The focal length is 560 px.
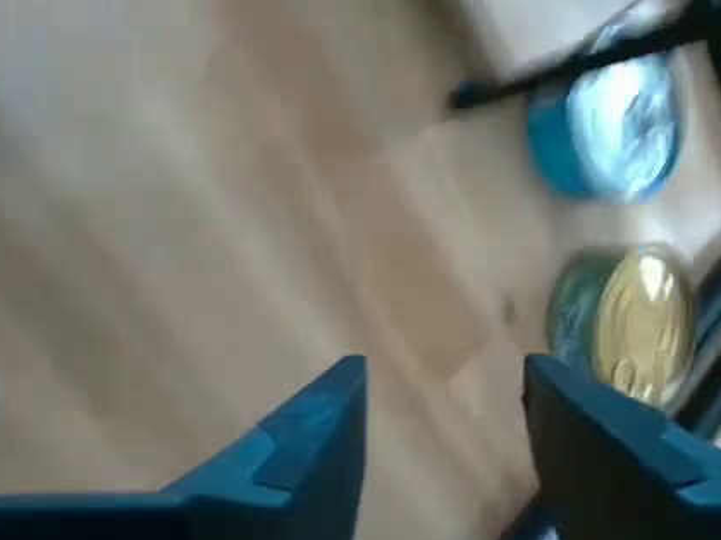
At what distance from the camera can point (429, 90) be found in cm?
25.7

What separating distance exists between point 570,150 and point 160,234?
0.185 meters

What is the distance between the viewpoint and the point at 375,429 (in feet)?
0.809

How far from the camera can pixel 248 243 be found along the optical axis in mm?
220

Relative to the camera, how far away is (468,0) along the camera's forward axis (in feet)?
0.724

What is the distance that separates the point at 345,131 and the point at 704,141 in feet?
0.846

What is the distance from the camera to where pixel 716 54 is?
1.130ft

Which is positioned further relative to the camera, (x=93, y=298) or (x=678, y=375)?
(x=678, y=375)

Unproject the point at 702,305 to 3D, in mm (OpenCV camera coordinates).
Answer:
(218, 22, 338)

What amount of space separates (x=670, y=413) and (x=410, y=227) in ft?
0.687

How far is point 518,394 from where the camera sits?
0.936ft

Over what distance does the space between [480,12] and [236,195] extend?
0.122 meters

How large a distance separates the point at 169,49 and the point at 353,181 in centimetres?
8.5

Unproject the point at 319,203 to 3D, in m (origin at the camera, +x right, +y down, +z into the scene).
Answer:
(-0.016, -0.027, 0.233)

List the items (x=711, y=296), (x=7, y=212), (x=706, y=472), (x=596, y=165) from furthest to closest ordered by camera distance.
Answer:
(x=711, y=296) > (x=596, y=165) > (x=7, y=212) > (x=706, y=472)

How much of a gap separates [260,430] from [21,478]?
156mm

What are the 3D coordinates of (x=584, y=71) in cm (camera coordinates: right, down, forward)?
(8.7, -7.7, 21.1)

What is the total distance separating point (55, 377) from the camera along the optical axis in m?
0.191

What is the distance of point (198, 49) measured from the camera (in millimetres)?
210

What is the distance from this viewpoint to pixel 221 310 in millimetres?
215

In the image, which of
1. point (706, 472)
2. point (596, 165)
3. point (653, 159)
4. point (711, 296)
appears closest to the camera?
point (706, 472)

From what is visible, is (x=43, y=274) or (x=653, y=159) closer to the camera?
(x=43, y=274)
